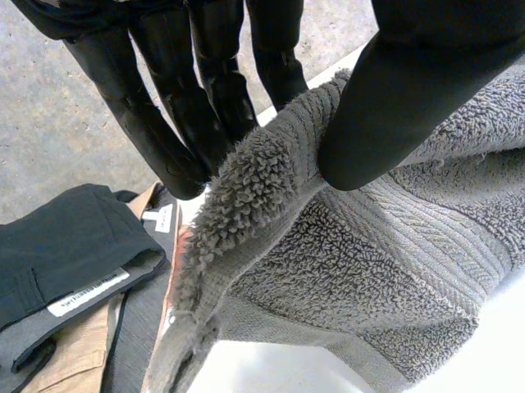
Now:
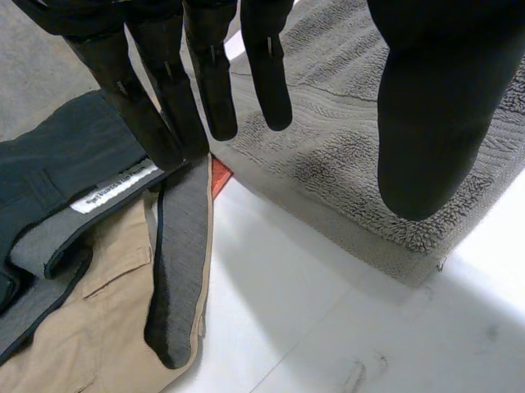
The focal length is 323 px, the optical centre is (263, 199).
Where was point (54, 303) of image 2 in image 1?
[12, 392]
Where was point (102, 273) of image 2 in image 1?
[59, 370]
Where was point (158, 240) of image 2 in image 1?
[114, 340]
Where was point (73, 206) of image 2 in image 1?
[49, 308]
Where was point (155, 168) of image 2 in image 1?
[124, 276]
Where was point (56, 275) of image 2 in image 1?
[20, 370]
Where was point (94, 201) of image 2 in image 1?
[68, 304]
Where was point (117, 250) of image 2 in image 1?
[77, 350]
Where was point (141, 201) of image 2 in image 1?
[106, 306]
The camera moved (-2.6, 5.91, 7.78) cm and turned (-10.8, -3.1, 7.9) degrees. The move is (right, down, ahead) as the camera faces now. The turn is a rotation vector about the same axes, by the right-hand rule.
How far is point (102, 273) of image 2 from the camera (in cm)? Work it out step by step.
In image 1: (59, 370)
Lens distortion: small
Corrected for the turn = (59, 370) rotated by (10.8, 3.1, -7.9) degrees = (116, 317)
Disparity in y = 317 - 273 = 44 px
Pixels from centre = 317 - 199 = 118 px
Depth = (focal length × move down - pixels from centre × move ahead) / disparity = (323 × 5.91 - 118 × 7.78) / 44 = (1908.93 - 918.04) / 44 = 990.89 / 44 = 22.5 cm
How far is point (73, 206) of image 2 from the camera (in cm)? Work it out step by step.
In image 1: (49, 308)
Lens distortion: small
Corrected for the turn = (49, 308) rotated by (10.8, 3.1, -7.9) degrees = (95, 266)
Disparity in y = 266 - 206 = 60 px
Pixels from centre = 266 - 199 = 67 px
Depth = (focal length × move down - pixels from centre × move ahead) / disparity = (323 × 5.91 - 67 × 7.78) / 60 = (1908.93 - 521.26) / 60 = 1387.67 / 60 = 23.1 cm
